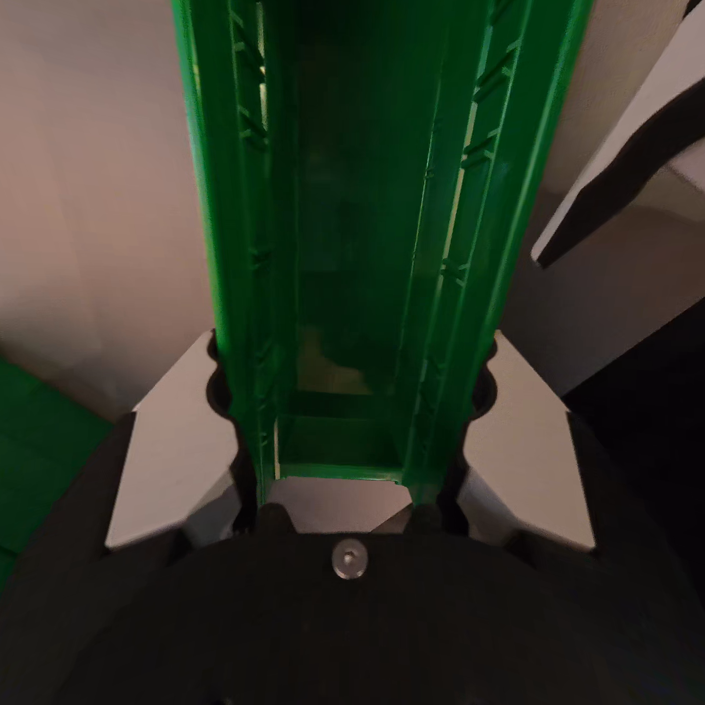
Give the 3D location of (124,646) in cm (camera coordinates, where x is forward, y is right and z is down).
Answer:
(4.0, -3.1, 4.0)

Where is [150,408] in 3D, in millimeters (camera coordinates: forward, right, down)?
(84, -57, 16)

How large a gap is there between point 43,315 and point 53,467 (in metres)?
0.11

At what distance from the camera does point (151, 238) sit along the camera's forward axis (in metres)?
0.19

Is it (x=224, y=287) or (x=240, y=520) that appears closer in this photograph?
(x=224, y=287)

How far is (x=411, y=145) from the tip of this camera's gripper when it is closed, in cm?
10.6

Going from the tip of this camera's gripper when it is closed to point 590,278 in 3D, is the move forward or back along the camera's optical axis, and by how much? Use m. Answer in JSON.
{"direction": "forward", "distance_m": 0.051}

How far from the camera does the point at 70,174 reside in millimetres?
177

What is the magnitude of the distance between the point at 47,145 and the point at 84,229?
1.77 inches

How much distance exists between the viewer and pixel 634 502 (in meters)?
0.06

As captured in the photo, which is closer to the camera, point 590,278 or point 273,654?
point 273,654

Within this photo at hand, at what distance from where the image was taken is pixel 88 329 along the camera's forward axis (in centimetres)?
21.5

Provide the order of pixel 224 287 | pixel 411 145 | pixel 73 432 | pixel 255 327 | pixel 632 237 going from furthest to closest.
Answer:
pixel 73 432 > pixel 632 237 > pixel 411 145 > pixel 255 327 > pixel 224 287

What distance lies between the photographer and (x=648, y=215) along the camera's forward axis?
18.7 cm

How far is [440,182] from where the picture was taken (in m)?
0.15

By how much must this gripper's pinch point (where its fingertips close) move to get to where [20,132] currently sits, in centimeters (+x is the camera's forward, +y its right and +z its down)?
(1.7, -18.9, -11.0)

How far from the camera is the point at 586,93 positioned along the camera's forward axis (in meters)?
0.16

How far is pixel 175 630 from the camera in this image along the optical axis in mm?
42

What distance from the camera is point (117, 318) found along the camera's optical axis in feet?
0.70

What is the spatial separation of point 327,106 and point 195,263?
0.12 m

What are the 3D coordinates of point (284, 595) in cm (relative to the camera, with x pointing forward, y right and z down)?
(4.5, -1.0, 3.7)

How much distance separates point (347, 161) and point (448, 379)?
13.4cm

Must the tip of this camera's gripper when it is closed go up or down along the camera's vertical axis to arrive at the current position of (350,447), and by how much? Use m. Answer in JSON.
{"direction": "down", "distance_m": 0.082}

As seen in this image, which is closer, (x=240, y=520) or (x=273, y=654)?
(x=273, y=654)

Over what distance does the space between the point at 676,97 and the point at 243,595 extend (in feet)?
0.45

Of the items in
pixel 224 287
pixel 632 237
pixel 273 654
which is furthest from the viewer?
pixel 632 237

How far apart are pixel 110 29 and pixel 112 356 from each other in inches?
7.57
